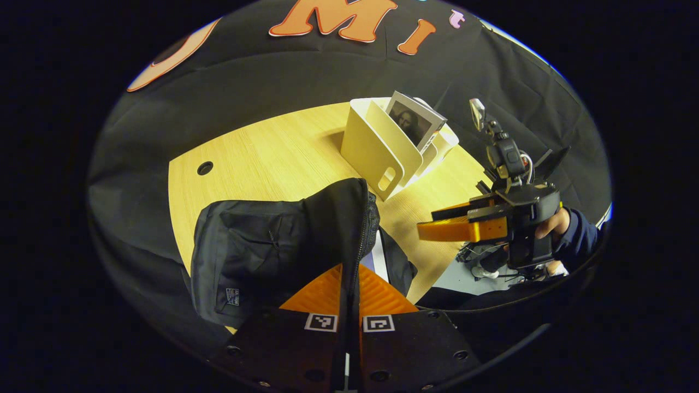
Of the spot at pixel (368, 89) and the spot at pixel (467, 190), which lies nearer to the camera?
the spot at pixel (467, 190)
The spot at pixel (288, 264) or the spot at pixel (363, 329), farther from camera?
the spot at pixel (288, 264)
When you look at this picture and think about how far things are from the camera, which would you say is nearer, the spot at pixel (463, 273) or the spot at pixel (246, 159)?
the spot at pixel (246, 159)
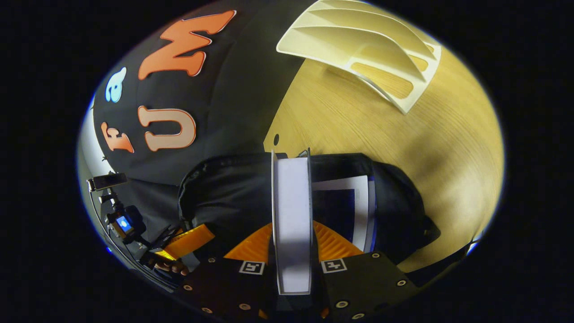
Of the spot at pixel (364, 181) and the spot at pixel (202, 172), which lies nearer to the camera?
the spot at pixel (202, 172)
The spot at pixel (187, 202) or the spot at pixel (249, 122), farther from camera?
the spot at pixel (249, 122)
When you look at this picture and think about how far things are from the camera, which would you say is nearer, the spot at pixel (255, 172) or the spot at pixel (354, 94)?
the spot at pixel (255, 172)
